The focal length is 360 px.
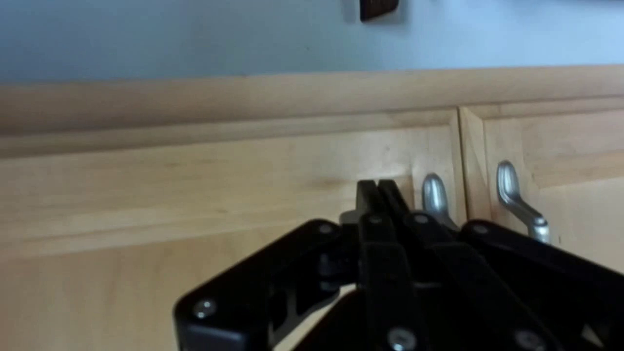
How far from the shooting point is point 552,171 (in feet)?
0.78

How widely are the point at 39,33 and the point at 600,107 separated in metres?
0.60

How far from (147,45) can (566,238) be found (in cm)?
52.4

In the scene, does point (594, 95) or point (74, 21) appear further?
point (74, 21)

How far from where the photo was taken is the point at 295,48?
0.55m

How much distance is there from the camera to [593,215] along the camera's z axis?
0.26m

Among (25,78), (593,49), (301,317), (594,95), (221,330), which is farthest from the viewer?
(593,49)

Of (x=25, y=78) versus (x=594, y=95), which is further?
(x=25, y=78)

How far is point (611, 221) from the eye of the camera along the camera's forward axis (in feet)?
0.85

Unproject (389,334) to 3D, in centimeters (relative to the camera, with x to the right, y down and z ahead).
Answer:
(1.5, 3.1, 7.0)

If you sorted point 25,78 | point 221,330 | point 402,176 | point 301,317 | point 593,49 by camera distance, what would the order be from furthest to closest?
point 593,49
point 25,78
point 402,176
point 301,317
point 221,330

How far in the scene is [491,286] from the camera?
0.09 meters

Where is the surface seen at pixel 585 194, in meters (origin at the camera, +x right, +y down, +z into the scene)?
(0.189, 0.013, 0.250)

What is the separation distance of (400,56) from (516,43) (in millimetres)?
238

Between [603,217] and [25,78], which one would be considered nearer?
[603,217]

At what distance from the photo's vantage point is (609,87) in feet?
0.83

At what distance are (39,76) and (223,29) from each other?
0.24 m

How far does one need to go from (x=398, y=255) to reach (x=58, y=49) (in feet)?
1.78

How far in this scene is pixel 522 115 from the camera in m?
0.23

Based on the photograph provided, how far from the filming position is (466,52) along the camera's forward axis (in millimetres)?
627

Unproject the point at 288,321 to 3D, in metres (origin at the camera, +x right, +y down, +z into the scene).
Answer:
(-0.008, 0.044, 0.108)

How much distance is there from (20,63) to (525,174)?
1.878 ft

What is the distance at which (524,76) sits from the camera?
9.35 inches
